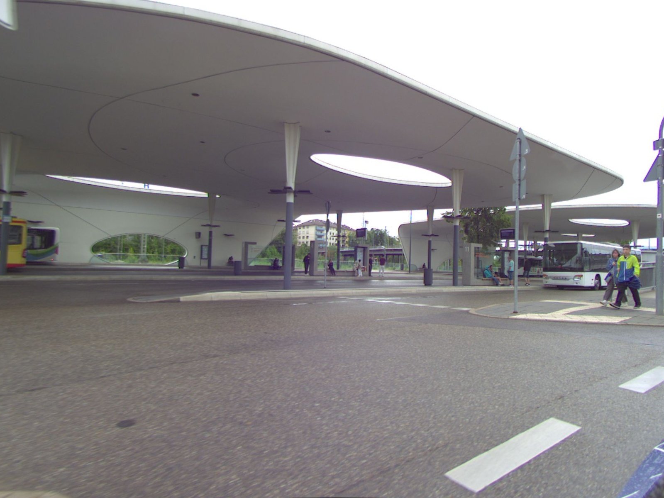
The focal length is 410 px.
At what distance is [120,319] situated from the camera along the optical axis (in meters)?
8.52

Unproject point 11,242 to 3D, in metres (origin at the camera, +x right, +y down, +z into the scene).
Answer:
(-18.79, -0.36, 24.39)

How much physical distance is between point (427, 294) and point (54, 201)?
36645 mm

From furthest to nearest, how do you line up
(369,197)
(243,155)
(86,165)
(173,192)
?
(173,192) > (369,197) > (86,165) > (243,155)

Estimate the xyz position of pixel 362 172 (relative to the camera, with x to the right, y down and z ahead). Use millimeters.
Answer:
(2251, -5435, 30274)

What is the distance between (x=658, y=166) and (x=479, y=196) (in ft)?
79.0

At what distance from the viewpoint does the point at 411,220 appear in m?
62.4

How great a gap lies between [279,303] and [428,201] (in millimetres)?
27765

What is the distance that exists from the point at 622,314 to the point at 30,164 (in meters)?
32.2

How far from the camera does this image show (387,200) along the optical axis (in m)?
37.1

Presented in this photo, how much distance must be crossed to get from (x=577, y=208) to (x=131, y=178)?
41.7 metres

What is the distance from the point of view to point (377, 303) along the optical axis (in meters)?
12.3

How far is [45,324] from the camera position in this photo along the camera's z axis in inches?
308

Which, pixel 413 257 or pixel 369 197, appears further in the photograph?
pixel 413 257

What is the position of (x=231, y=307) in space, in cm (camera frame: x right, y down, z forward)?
(-261, 146, 1072)

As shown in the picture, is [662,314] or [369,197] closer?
[662,314]

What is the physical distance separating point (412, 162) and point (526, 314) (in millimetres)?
16791

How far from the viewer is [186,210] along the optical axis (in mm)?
45141

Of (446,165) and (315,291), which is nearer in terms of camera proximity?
(315,291)

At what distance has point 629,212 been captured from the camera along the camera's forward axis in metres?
41.7

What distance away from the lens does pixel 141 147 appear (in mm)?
21815

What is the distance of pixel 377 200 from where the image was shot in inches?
1467

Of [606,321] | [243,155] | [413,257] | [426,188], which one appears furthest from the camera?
[413,257]
